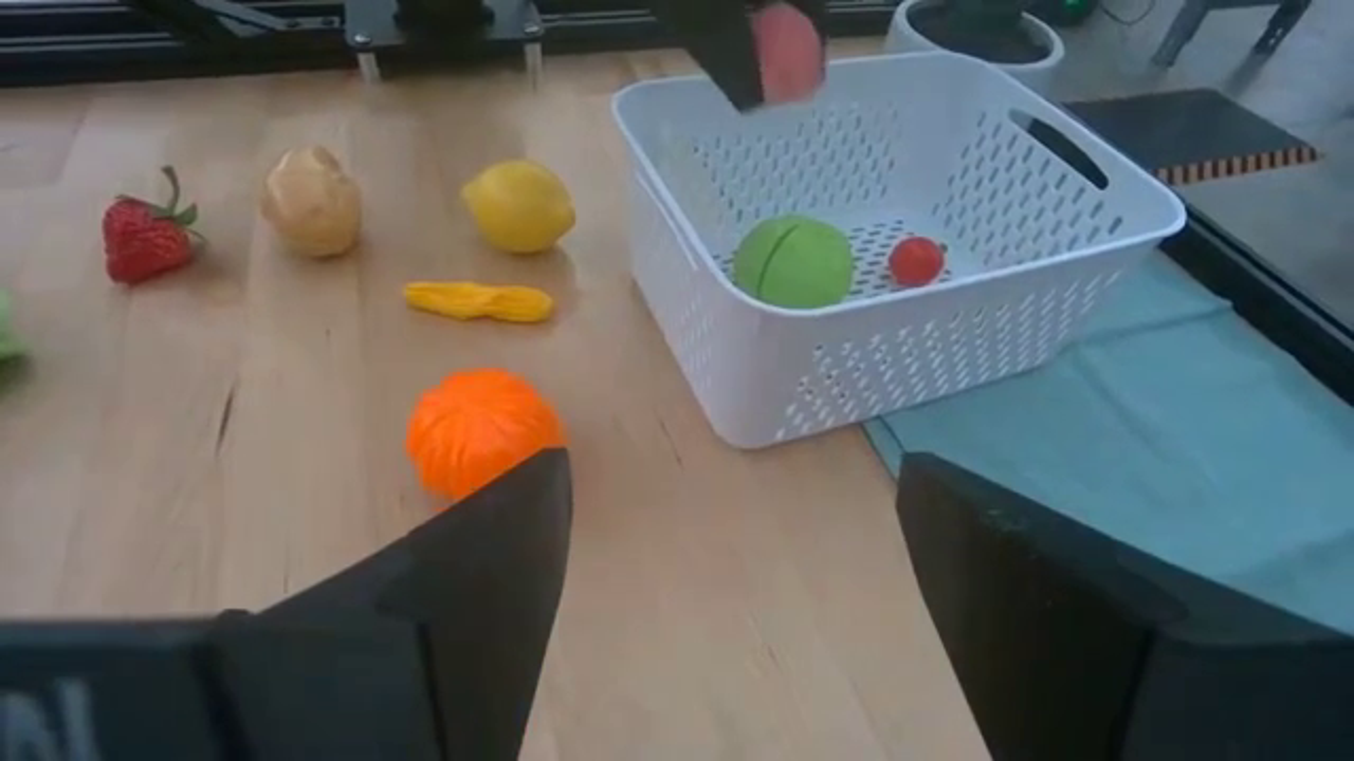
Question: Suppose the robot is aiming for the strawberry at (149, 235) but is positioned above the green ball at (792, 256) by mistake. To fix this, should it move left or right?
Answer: left

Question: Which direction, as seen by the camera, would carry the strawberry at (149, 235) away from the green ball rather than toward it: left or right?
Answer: left

